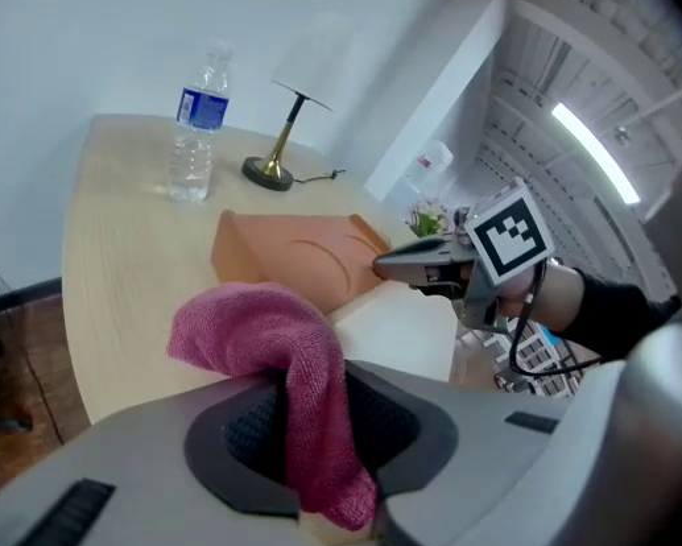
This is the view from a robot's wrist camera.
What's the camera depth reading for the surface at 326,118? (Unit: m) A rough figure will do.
About 0.89 m from the camera.
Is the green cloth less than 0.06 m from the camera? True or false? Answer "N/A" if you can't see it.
N/A
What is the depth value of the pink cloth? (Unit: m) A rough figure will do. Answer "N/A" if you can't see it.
Approximately 0.09 m.
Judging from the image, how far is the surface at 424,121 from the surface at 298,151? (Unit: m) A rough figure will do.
Around 0.96 m.
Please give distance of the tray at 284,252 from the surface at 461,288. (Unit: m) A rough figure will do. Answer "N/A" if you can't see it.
Just about 0.20 m.
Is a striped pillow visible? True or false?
false
